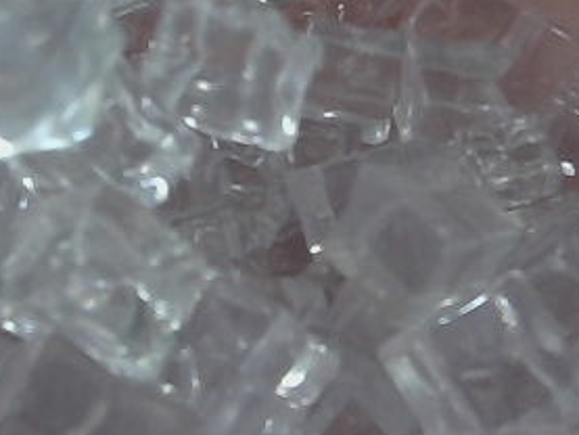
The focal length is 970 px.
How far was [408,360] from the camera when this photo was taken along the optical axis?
143mm

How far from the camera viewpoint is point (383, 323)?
0.493 ft

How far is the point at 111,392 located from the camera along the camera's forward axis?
121mm

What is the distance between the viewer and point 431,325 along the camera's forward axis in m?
0.146

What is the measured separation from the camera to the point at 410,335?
0.146 metres

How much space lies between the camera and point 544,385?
0.145 metres

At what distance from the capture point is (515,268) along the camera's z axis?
0.506 ft

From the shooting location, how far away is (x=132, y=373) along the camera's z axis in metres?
0.124
